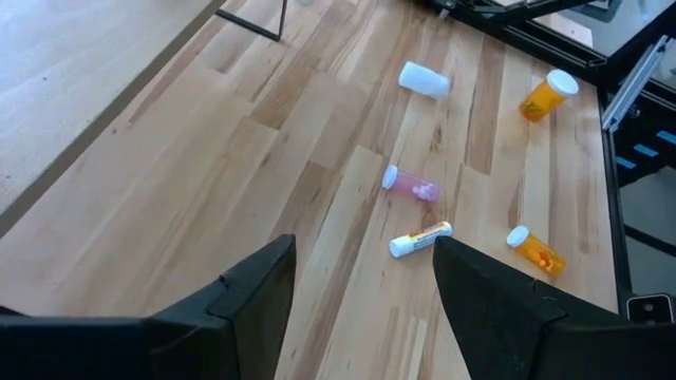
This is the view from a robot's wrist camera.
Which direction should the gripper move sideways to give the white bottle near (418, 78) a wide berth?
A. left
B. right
A. left
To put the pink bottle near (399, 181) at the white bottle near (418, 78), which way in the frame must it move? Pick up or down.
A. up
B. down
A. up
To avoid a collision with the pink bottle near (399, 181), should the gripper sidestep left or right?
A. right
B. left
B. left
